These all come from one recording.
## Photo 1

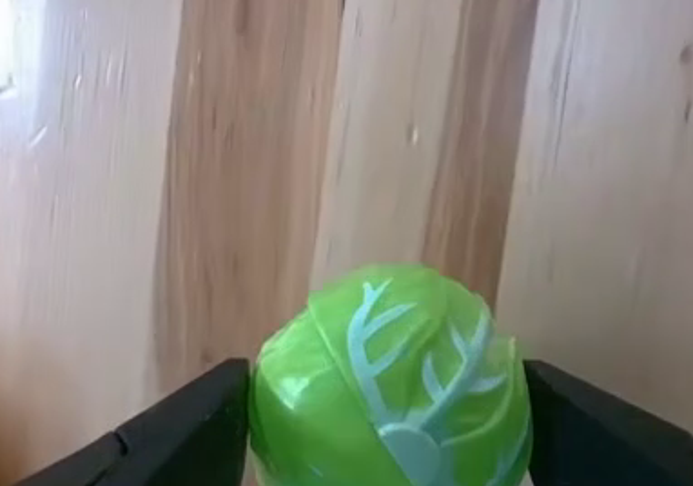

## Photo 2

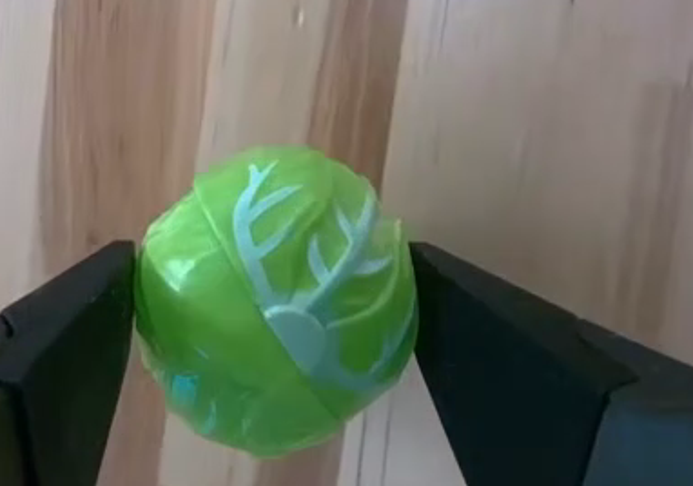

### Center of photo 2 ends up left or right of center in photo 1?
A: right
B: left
A

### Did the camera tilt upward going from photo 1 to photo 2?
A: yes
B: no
B

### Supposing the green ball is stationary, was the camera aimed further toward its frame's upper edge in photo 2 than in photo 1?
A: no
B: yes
A

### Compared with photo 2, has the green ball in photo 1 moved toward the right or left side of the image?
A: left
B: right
B

